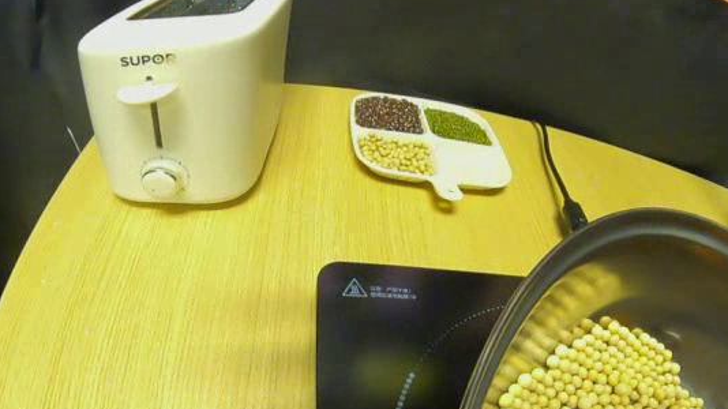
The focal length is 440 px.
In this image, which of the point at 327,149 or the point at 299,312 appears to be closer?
the point at 299,312

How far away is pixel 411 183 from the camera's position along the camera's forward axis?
1.137 feet

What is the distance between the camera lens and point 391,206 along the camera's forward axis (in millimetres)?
320

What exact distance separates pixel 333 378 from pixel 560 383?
112mm

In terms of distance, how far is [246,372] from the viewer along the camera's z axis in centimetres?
20.6

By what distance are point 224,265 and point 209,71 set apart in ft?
0.432

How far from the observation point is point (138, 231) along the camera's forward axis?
26.7 cm

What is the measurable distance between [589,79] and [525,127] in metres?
0.103

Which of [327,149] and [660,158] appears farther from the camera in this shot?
[660,158]

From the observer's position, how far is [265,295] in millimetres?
244

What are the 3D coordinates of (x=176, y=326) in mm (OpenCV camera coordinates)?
(-106, 72, 219)

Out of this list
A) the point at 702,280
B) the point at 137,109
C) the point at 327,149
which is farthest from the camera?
the point at 327,149

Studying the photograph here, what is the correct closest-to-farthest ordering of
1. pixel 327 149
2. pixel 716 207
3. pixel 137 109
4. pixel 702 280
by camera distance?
pixel 702 280
pixel 137 109
pixel 327 149
pixel 716 207

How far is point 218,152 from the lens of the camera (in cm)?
26.2

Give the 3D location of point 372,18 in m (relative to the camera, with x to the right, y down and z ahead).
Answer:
(0.007, -0.212, 0.393)

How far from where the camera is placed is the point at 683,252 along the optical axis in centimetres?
16.3

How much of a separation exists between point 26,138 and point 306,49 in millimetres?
368

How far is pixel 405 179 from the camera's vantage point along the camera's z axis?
33.9cm

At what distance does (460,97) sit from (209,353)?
0.393 meters

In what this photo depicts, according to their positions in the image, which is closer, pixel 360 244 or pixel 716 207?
pixel 360 244

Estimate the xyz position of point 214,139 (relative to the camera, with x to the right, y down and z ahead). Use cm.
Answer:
(-8.9, -4.9, 25.5)

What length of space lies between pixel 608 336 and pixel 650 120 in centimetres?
42.2

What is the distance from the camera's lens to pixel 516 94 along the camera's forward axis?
1.505 feet
